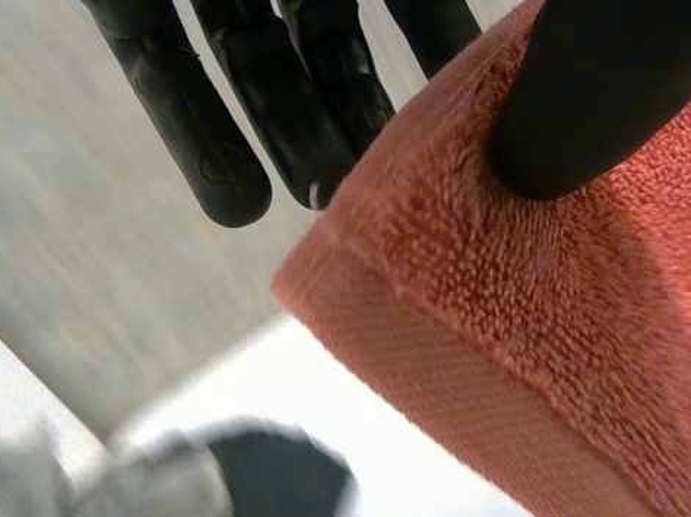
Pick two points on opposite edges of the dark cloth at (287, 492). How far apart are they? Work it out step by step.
True size: about 8.4 cm
Endpoints: (228, 492), (349, 492)
Size in the image = 349 - 228 = 121 px
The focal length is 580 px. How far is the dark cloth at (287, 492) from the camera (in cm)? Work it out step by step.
Distance from the camera = focal length * true size / size in the image = 580 * 8.4 / 121 = 40.3 cm
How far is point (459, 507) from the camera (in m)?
0.364
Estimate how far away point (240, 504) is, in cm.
37.3
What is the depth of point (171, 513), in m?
0.346
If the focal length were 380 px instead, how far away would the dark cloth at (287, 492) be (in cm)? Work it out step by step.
Distance from the camera = focal length * true size / size in the image = 380 * 8.4 / 121 = 26.4 cm
